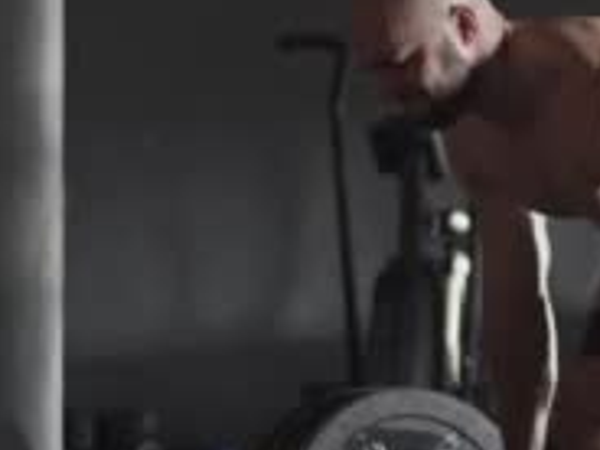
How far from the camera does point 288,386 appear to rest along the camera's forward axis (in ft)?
22.4

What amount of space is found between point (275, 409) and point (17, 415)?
2.09 m

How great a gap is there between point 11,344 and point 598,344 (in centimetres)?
209

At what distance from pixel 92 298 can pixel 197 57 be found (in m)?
0.70

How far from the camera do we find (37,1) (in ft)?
15.6

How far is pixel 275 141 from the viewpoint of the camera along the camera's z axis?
6.86 m

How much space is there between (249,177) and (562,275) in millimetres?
921

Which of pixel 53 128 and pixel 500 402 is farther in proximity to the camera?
pixel 53 128

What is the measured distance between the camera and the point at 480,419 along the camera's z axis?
3.50 metres

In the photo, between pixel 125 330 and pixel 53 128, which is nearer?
pixel 53 128

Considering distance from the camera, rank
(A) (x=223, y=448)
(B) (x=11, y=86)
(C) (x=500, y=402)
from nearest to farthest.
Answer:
1. (C) (x=500, y=402)
2. (B) (x=11, y=86)
3. (A) (x=223, y=448)

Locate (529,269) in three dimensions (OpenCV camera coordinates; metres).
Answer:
(0.26, 0.05, 2.90)

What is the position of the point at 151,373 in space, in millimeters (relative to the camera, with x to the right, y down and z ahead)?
(-385, 388, 6715)

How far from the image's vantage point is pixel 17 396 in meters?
4.78

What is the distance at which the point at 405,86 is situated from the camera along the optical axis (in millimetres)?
2659

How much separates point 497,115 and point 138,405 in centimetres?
406

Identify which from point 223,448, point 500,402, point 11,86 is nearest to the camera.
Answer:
point 500,402

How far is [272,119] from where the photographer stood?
22.5 ft

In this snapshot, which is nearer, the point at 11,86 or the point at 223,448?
the point at 11,86

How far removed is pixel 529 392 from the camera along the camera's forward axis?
9.66 ft

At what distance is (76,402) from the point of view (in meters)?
6.63

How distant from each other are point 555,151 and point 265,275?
4137 mm

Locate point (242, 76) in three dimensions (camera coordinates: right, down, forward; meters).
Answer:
(-0.15, -0.40, 6.84)
